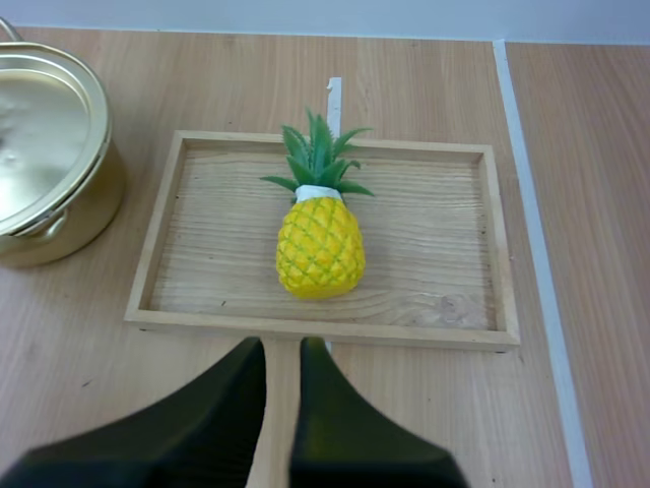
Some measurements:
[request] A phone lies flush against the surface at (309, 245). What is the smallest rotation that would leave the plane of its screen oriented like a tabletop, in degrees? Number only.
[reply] 13
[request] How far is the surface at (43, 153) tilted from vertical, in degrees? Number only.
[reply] 79
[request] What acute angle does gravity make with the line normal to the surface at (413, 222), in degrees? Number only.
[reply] 0
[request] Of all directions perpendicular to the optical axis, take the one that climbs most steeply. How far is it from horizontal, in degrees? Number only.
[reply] 24
